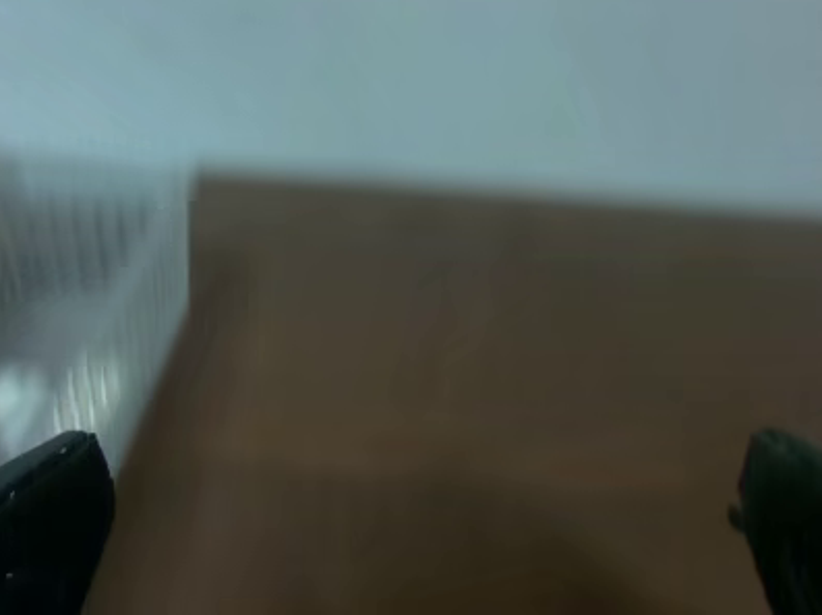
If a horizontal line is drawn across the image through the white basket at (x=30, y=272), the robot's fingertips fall below it.
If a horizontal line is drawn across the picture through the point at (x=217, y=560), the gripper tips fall above it.
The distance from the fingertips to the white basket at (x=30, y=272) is 397 mm.
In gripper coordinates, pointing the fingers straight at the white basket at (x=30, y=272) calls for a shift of 239 mm left and 119 mm down.
